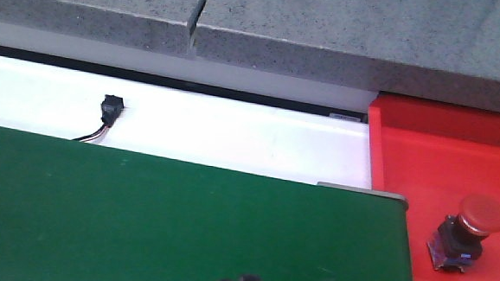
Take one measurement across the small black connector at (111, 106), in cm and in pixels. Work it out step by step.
Physical span ~ 3.5 cm
Edge pixels: (103, 122), (117, 97)
Span in pixels = sqrt((117 - 103)**2 + (122 - 97)**2) = 29 px
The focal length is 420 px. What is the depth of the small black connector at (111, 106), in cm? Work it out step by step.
Distance from the camera = focal length * physical span / span in pixels = 420 * 3.5 / 29 = 50.7 cm
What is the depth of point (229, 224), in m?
0.336
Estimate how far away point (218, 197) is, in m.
0.350
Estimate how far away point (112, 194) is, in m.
0.343
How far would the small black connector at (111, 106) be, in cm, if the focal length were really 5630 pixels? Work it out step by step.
Distance from the camera = focal length * physical span / span in pixels = 5630 * 3.5 / 29 = 679.5 cm
